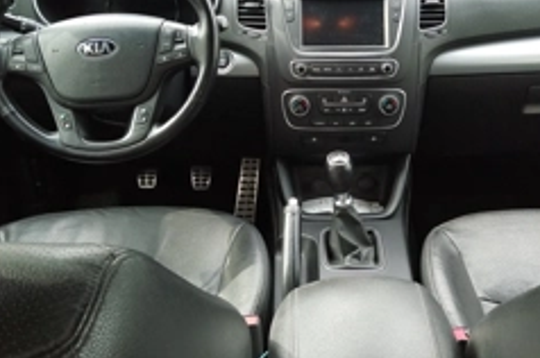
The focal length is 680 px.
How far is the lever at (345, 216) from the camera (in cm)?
110.5
